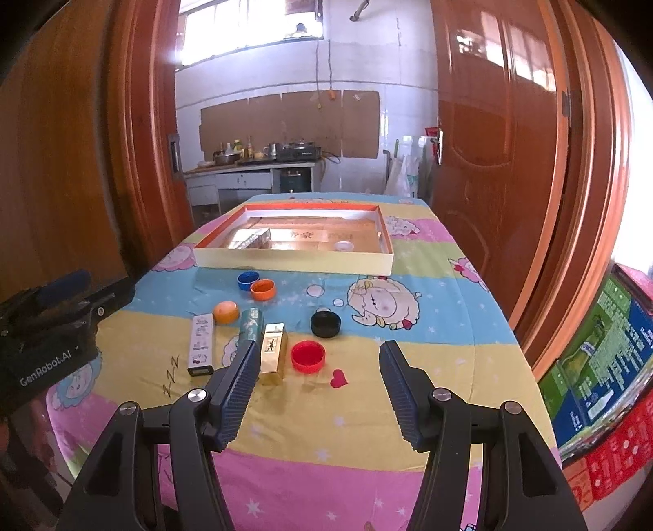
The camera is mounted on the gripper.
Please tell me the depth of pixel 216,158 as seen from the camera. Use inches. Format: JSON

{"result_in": 73.5}

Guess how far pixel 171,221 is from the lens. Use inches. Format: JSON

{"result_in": 16.8}

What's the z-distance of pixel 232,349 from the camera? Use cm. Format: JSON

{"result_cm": 22.6}

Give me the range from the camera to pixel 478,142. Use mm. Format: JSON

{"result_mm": 639}

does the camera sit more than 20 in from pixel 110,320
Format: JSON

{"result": false}

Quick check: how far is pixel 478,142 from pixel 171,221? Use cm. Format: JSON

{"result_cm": 92.9}

